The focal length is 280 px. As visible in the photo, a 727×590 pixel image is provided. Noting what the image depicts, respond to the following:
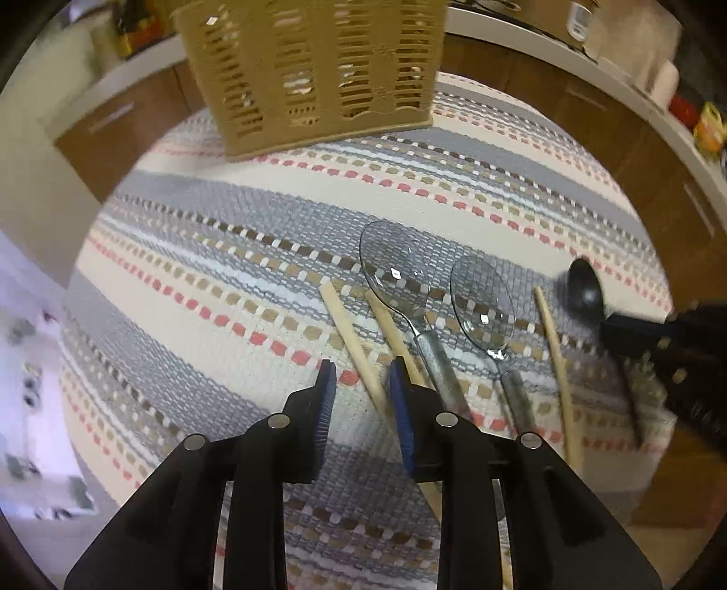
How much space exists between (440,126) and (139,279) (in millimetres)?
275

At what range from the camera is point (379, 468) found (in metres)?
0.110

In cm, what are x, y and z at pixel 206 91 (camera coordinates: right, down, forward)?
(-10.9, -14.5, 13.1)

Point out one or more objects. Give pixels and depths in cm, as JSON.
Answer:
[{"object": "striped cloth", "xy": [227, 282], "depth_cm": 14.9}]

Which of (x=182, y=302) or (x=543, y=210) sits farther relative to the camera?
(x=543, y=210)

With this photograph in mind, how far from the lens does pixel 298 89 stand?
5.95 inches

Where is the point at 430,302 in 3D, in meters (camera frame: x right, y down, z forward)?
(0.035, 0.001, 0.142)

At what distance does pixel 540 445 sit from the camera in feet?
0.200

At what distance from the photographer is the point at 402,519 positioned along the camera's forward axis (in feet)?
0.324

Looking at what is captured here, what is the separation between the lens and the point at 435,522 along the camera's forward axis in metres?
0.097

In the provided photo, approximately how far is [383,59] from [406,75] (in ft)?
0.080

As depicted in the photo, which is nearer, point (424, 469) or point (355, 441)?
point (424, 469)

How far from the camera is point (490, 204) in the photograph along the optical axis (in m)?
0.169

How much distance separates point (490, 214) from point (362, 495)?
17.9cm

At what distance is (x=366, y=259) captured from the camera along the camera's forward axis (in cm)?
15.2

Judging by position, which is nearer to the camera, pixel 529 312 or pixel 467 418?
pixel 467 418

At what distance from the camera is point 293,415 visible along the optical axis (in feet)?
0.270

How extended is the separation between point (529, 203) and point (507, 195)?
0.061 feet
